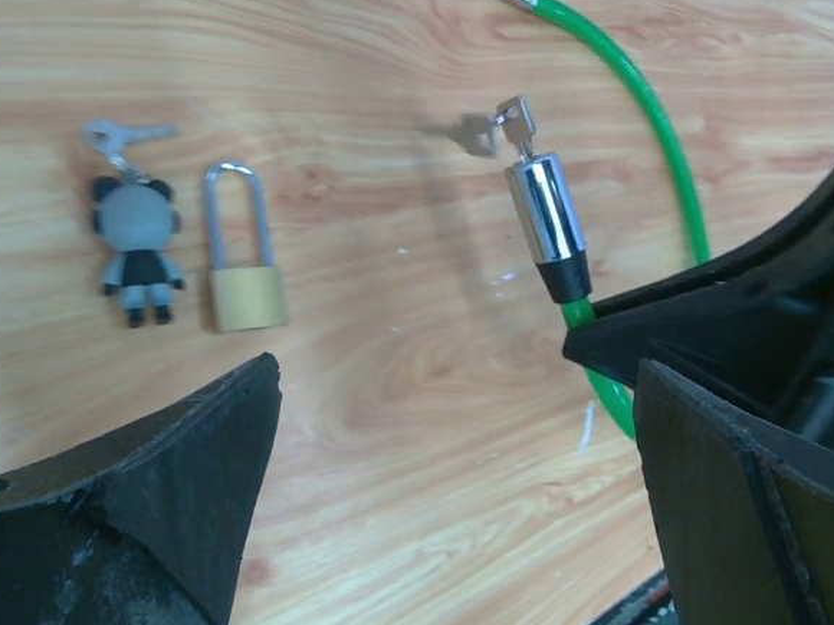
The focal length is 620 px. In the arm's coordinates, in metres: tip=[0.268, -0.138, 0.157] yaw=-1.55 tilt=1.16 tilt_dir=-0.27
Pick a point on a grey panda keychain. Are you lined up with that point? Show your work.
Grey panda keychain: at (134, 211)
Spot straight below the gripper: (267, 385)
Gap right in the picture ~ -0.061 m
Gap up in the picture ~ 0.062 m
Picture right, in the arm's axes = (cos(yaw), sin(yaw)) = (cos(-1.55), sin(-1.55)) = (0.021, -1.000)
Picture up, in the arm's axes = (-sin(yaw), cos(yaw)) = (1.000, 0.021)
Move = gap right * picture right + gap up * picture up = -0.061 * (0.021, -1.000) + 0.062 * (1.000, 0.021) = (0.061, 0.062) m
Target = tip + move = (0.268, -0.138) + (0.061, 0.062) = (0.329, -0.076) m
Distance to move = sqrt(0.061**2 + 0.062**2) = 0.087 m
Lined up (within 0.02 m)? 0.087 >= 0.02, so no
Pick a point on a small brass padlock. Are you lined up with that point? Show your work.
Small brass padlock: at (249, 295)
Spot straight below the gripper: (267, 385)
Gap right in the picture ~ -0.014 m
Gap up in the picture ~ 0.036 m
Picture right, in the arm's axes = (cos(yaw), sin(yaw)) = (cos(-1.55), sin(-1.55)) = (0.021, -1.000)
Picture up, in the arm's axes = (-sin(yaw), cos(yaw)) = (1.000, 0.021)
Move = gap right * picture right + gap up * picture up = -0.014 * (0.021, -1.000) + 0.036 * (1.000, 0.021) = (0.036, 0.015) m
Target = tip + move = (0.268, -0.138) + (0.036, 0.015) = (0.304, -0.123) m
Distance to move = sqrt(0.036**2 + 0.015**2) = 0.039 m
Lined up (within 0.02 m)? 0.039 >= 0.02, so no
